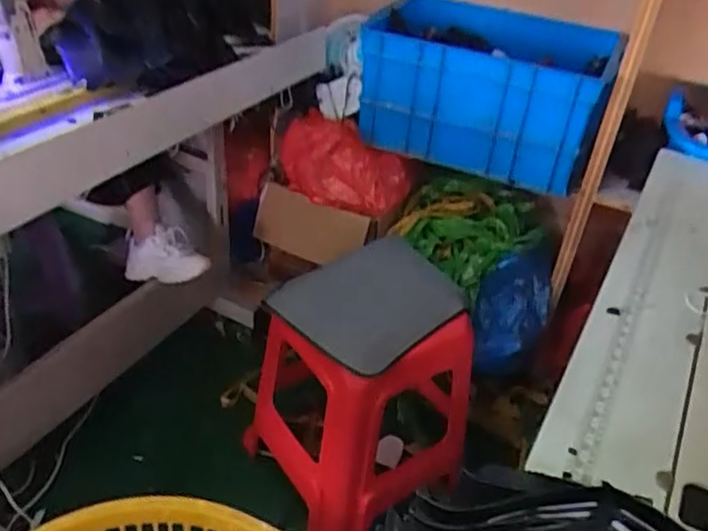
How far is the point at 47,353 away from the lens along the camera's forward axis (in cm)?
150.2

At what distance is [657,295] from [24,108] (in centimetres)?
116.3

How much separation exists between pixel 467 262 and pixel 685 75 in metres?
0.70

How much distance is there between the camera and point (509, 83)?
1.37 m

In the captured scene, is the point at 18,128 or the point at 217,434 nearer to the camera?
the point at 18,128

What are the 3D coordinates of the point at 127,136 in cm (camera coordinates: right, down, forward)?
(-43.8, -24.9, 125.7)

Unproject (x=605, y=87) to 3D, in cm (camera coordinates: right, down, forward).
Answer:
(46.2, -32.7, 119.3)

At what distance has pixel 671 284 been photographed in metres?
0.89

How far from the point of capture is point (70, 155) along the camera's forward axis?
1215 millimetres

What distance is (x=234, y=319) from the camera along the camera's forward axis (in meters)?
1.92

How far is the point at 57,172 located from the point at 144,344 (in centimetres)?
61.1

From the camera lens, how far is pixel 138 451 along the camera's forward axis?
1.58m

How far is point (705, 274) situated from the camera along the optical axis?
90.5 centimetres

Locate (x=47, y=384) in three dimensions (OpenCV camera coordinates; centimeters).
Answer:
(-74.2, 28.7, 157.3)

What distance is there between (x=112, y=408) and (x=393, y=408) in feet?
2.39

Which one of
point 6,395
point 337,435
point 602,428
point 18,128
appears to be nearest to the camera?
point 602,428

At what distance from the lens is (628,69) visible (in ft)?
3.91

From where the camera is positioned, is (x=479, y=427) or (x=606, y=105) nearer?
(x=606, y=105)

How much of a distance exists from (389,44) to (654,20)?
33.83 inches

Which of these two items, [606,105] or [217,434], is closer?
[606,105]

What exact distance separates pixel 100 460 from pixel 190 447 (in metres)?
0.21

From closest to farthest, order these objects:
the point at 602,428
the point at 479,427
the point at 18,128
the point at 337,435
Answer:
the point at 602,428 → the point at 18,128 → the point at 337,435 → the point at 479,427

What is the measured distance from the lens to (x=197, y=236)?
5.739 feet
